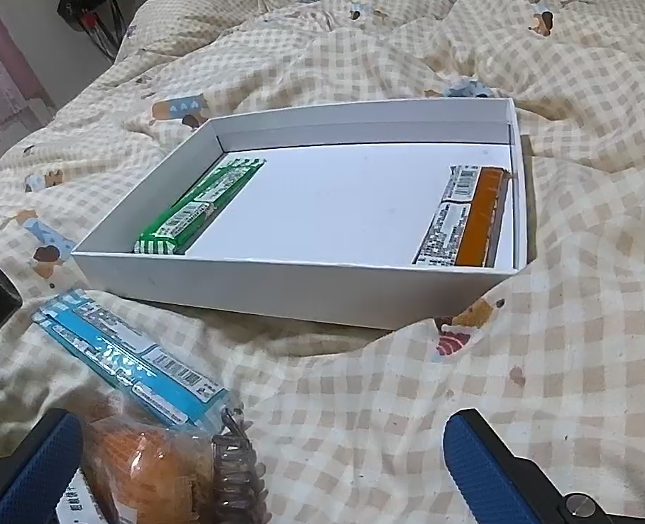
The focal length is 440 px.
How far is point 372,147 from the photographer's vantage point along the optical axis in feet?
1.098

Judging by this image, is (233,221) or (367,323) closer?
(367,323)

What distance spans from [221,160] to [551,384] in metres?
0.345

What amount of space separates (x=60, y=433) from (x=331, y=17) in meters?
0.674

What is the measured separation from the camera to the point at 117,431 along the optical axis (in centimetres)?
15.0

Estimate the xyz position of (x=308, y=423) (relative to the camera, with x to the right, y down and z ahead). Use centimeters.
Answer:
(-0.5, 6.7, 17.4)

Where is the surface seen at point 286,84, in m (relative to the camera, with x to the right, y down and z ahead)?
(-0.030, -0.164, 0.380)

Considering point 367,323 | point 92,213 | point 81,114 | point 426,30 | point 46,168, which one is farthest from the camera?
point 81,114

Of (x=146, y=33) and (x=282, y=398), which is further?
(x=146, y=33)

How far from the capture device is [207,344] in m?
0.235

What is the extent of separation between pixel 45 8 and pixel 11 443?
6.791 feet

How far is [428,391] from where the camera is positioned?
0.145 metres

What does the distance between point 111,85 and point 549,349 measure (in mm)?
873

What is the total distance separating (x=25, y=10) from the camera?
1.337m

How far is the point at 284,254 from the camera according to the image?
262 millimetres

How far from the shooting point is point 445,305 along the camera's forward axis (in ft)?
0.551

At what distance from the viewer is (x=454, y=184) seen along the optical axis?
253 mm

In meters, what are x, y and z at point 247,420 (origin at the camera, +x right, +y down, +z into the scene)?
(-0.033, 0.072, 0.187)

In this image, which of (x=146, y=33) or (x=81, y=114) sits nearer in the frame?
(x=81, y=114)

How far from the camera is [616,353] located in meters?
0.101

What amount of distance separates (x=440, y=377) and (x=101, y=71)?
2.228 meters

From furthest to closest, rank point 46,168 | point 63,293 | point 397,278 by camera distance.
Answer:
1. point 46,168
2. point 63,293
3. point 397,278

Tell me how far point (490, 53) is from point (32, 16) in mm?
1960
